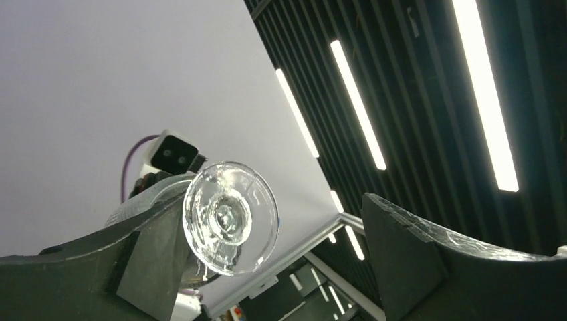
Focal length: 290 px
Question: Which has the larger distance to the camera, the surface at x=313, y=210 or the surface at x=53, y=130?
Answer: The surface at x=313, y=210

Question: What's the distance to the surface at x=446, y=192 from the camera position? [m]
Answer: 2.20 metres

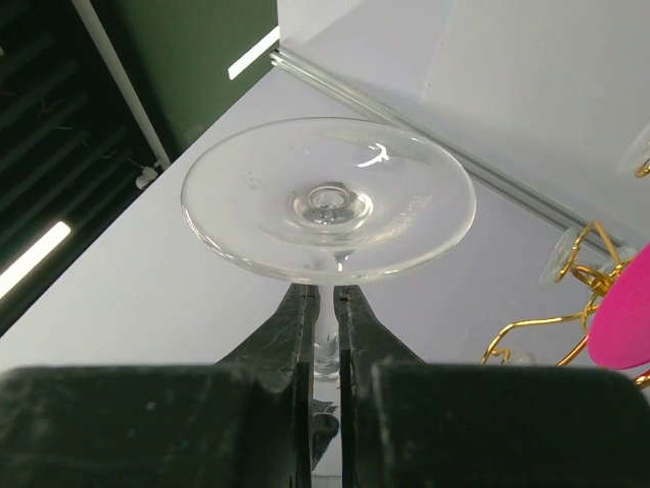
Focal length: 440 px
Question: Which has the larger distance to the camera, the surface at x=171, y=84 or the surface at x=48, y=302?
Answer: The surface at x=171, y=84

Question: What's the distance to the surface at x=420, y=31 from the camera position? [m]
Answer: 0.70 metres

